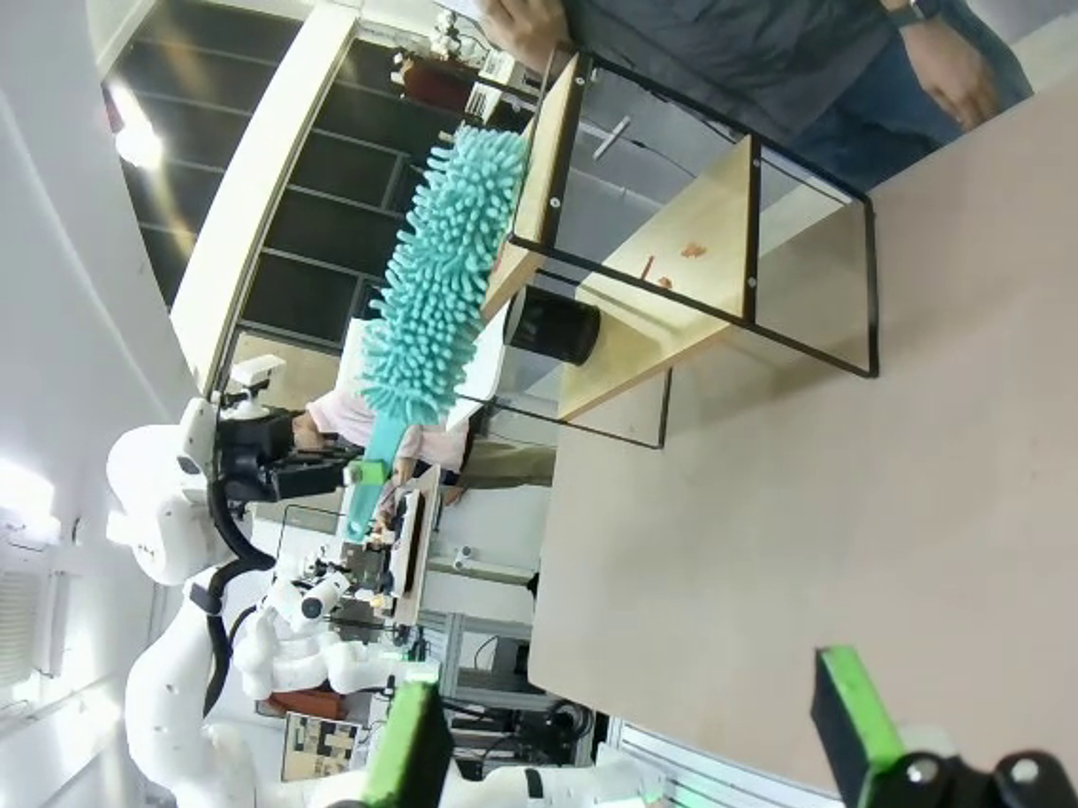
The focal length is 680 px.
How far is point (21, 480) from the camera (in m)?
2.03
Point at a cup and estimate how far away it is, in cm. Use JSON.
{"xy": [557, 327], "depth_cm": 81.2}
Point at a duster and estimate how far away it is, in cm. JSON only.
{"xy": [433, 312], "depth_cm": 58.6}
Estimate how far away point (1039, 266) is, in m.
0.45
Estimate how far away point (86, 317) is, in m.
2.36
